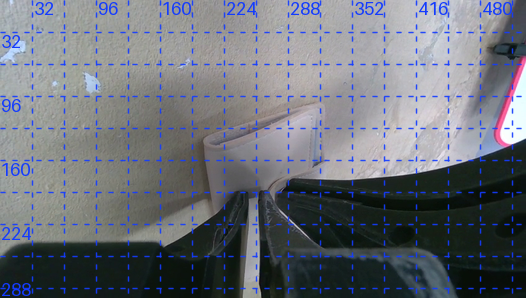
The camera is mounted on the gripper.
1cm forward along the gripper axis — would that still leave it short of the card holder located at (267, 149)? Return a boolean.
true

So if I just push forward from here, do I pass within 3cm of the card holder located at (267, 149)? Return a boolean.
true

